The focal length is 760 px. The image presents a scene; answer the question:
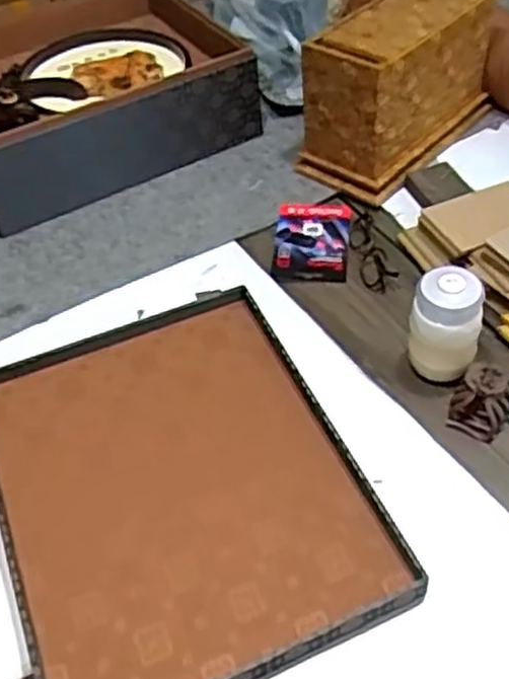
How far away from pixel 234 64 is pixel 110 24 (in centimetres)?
32.2

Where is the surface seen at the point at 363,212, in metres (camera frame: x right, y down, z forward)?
(0.158, -0.184, 1.098)

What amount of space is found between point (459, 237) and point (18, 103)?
26.70 inches

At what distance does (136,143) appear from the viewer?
44.44 inches

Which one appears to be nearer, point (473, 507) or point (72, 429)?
point (473, 507)

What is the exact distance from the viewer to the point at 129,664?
2.232ft

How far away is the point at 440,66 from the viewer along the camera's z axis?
111.1cm

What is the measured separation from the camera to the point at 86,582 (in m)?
0.75

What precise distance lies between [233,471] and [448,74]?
0.70m

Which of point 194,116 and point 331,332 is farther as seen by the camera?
point 194,116

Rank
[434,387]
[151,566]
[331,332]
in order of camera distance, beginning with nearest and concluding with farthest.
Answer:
[151,566], [434,387], [331,332]

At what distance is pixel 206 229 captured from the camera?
1.08 meters

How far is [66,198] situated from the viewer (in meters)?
1.11

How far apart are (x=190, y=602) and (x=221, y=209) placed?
1.963ft

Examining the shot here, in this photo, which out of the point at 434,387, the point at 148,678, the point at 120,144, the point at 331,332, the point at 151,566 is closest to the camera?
the point at 148,678

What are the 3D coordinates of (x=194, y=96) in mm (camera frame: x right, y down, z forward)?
(-89, -362, 1145)

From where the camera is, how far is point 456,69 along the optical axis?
116.2 cm

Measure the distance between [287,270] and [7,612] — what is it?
1.795ft

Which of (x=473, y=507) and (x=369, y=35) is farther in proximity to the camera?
(x=369, y=35)

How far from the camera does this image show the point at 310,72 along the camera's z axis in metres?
1.08

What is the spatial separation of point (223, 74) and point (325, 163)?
202mm

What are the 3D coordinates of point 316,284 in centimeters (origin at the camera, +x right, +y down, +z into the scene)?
(8.4, -7.5, 102.7)

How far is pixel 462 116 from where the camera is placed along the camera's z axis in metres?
1.24
